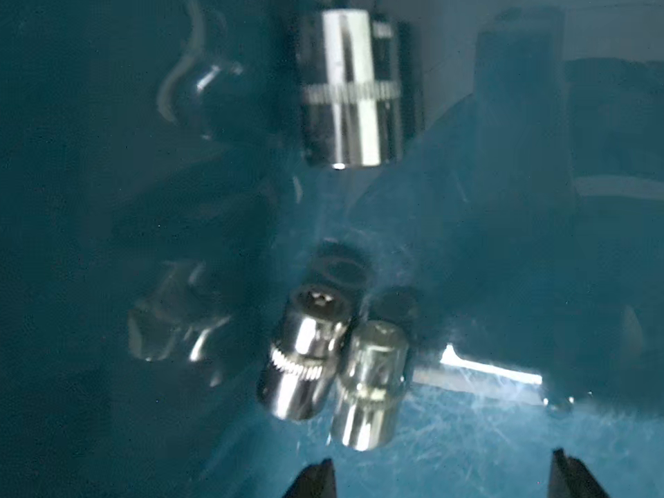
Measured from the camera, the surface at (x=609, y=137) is 3.3 inches away.
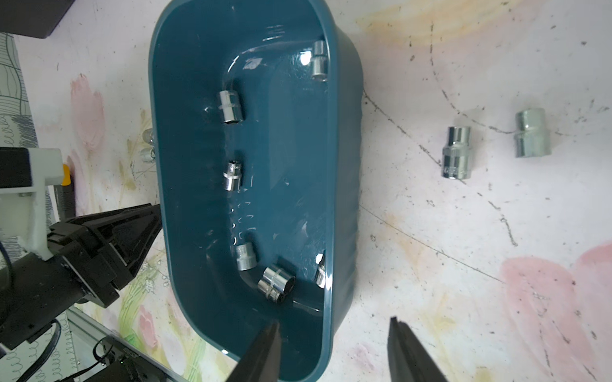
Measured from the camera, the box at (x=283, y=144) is 9.3 inches away.
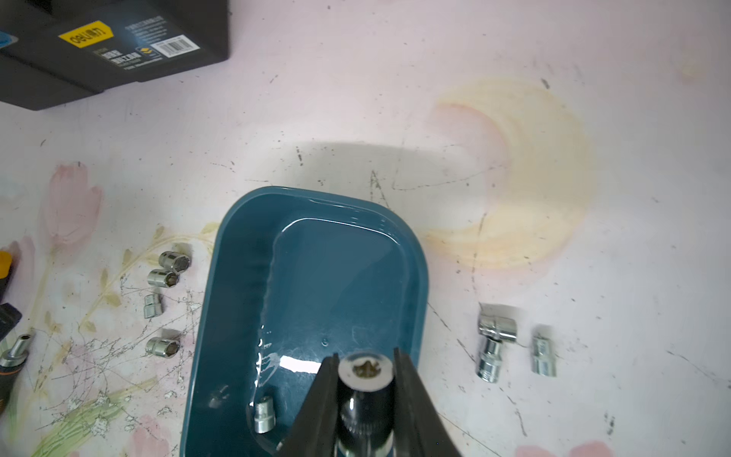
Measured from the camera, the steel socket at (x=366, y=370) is 3.2 inches away.
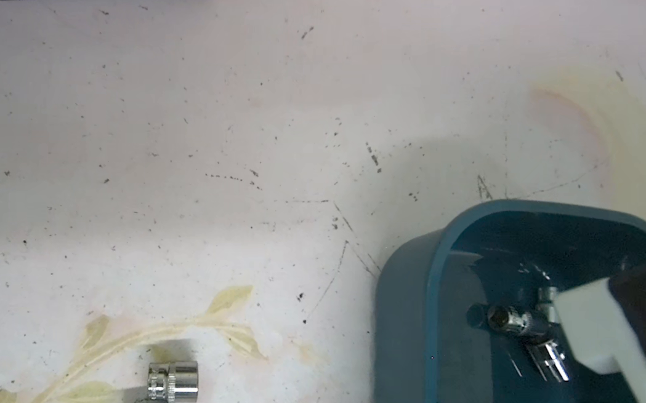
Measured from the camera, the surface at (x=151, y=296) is 8.2 inches away.
